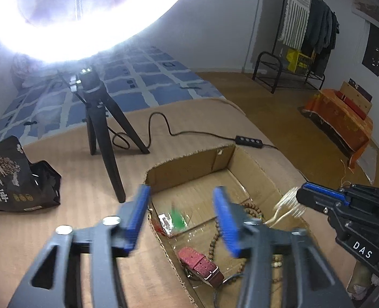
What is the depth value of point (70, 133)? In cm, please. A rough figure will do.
Point (70, 133) has a depth from the camera of 33 cm.

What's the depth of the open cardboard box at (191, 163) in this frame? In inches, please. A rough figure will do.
The range from the camera to the open cardboard box at (191, 163) is 10 in.

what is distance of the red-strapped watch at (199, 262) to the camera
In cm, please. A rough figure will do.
From the lens, the red-strapped watch at (199, 262) is about 15 cm away.

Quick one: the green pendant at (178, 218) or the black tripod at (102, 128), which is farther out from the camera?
Of the pair the black tripod at (102, 128) and the green pendant at (178, 218), the one farther out is the green pendant.

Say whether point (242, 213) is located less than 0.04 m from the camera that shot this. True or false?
False.

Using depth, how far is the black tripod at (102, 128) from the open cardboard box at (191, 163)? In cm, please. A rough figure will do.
As the crow flies, the black tripod at (102, 128) to the open cardboard box at (191, 163) is 14 cm.

